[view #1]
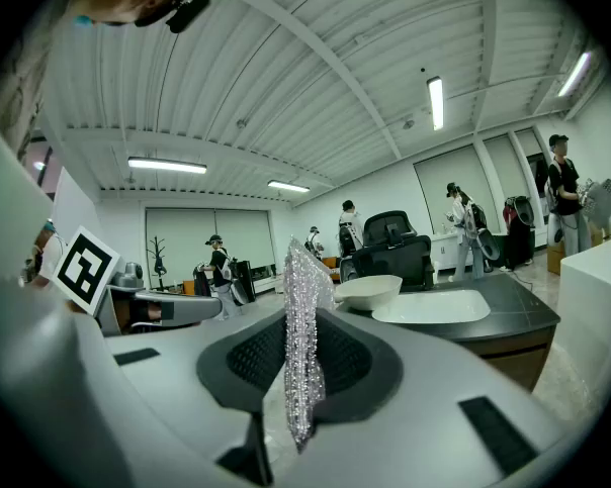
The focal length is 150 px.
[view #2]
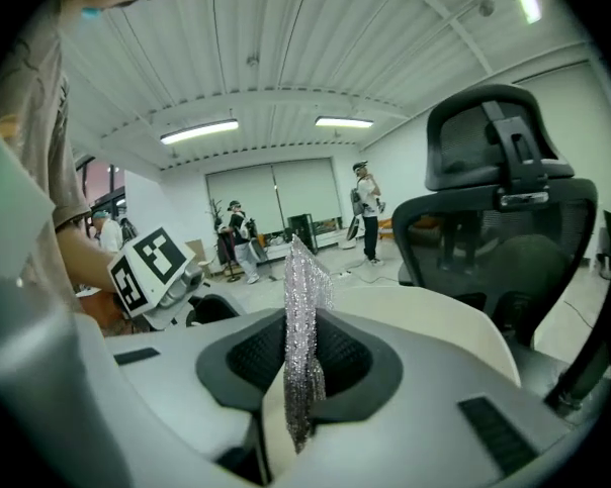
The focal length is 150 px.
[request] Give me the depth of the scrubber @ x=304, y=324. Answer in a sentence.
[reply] The estimated depth of the scrubber @ x=304, y=324 from the camera is 0.3 ft.
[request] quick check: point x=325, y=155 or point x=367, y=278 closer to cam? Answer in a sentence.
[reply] The nearer to the camera, of point x=325, y=155 and point x=367, y=278, is point x=367, y=278.
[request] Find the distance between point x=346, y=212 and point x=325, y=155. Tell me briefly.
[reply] The Euclidean distance from point x=346, y=212 to point x=325, y=155 measures 5.6 ft.
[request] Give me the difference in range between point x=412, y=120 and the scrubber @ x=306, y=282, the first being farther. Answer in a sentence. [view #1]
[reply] The depth offset of point x=412, y=120 relative to the scrubber @ x=306, y=282 is 4.7 ft.
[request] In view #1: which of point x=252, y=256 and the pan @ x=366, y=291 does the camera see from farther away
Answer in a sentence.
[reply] Of point x=252, y=256 and the pan @ x=366, y=291, the one sitting further away is point x=252, y=256.
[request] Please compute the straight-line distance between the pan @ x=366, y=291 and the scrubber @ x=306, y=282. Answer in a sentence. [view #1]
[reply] Measured in 3D, the distance from the pan @ x=366, y=291 to the scrubber @ x=306, y=282 is 2.6 ft.
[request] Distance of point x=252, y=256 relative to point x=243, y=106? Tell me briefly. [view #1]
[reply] The distance from point x=243, y=106 to point x=252, y=256 is 12.2 ft.
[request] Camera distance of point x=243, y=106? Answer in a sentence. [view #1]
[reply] The estimated depth of point x=243, y=106 from the camera is 4.5 ft.
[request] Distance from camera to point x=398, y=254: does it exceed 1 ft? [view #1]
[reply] yep
